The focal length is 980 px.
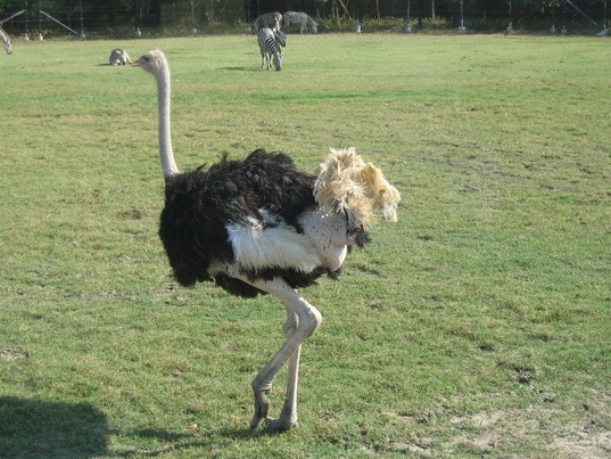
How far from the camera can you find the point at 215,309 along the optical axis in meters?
5.32

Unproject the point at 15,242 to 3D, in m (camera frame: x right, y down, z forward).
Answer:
(-1.91, 0.08, 6.52)

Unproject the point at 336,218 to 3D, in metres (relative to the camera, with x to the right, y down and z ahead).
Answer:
(0.12, -0.05, 3.93)

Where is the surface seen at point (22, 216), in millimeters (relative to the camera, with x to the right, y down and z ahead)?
(-2067, -91, 7226)

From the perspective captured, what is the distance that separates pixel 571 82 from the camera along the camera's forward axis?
14.5 metres

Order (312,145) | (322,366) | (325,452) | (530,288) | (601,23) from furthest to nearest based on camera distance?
(601,23), (312,145), (530,288), (322,366), (325,452)

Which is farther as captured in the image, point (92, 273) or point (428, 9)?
point (428, 9)

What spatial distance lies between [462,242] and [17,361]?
3.12 meters

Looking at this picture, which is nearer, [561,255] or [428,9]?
[561,255]

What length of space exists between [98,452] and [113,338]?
1205mm

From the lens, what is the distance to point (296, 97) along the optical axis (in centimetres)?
1366

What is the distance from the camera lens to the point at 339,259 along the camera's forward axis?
4.06m

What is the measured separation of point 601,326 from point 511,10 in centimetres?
2778

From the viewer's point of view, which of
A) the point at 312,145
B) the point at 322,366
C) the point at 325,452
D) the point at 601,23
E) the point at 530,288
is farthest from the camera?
the point at 601,23

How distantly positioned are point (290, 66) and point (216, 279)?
15.6 meters

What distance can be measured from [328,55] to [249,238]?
18.6 m

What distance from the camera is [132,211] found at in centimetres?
734

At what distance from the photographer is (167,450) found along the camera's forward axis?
12.3 ft

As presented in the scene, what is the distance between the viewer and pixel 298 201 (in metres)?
3.97

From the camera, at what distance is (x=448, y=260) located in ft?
20.1

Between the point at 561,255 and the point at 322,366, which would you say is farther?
the point at 561,255

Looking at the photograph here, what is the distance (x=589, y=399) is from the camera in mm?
4132

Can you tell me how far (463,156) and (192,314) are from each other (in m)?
4.73
